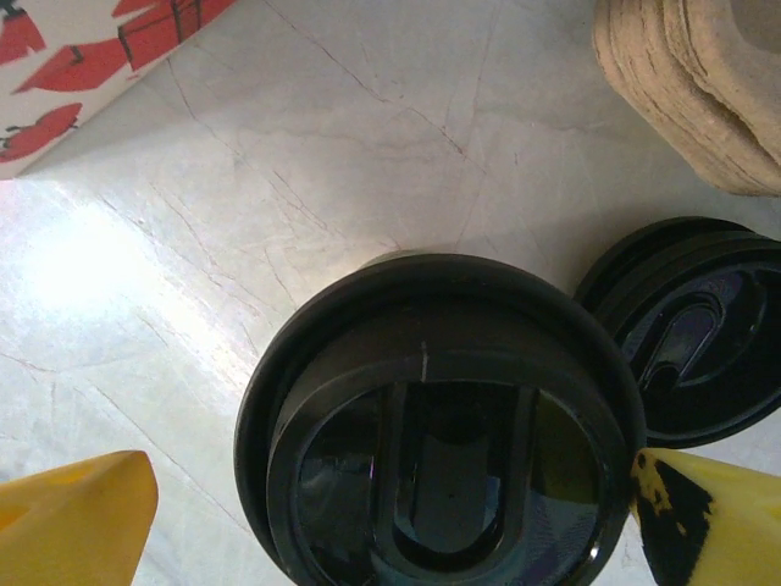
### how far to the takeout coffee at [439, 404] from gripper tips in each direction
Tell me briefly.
9 mm right, 11 mm up and 8 mm forward, relative to the hand.

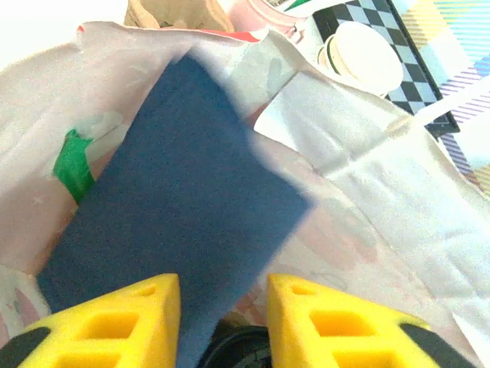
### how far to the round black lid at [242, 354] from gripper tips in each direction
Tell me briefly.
13 mm right, 120 mm down and 63 mm forward, relative to the hand.

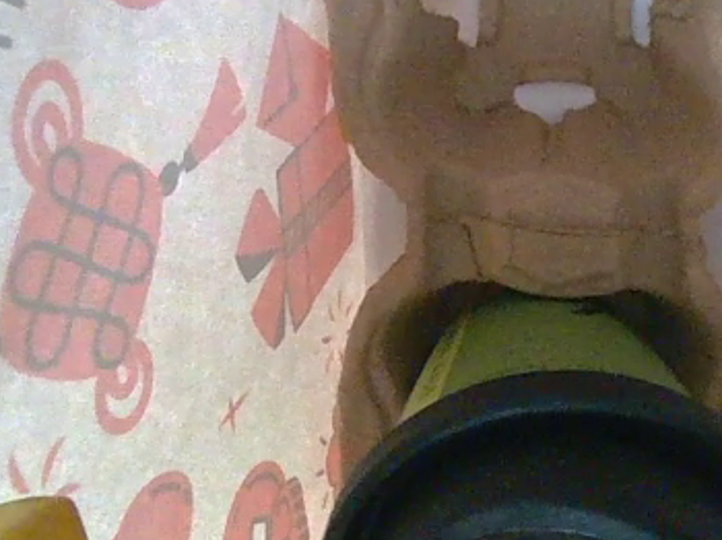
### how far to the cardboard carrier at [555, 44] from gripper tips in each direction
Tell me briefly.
21 mm right, 19 mm up and 159 mm forward, relative to the hand.

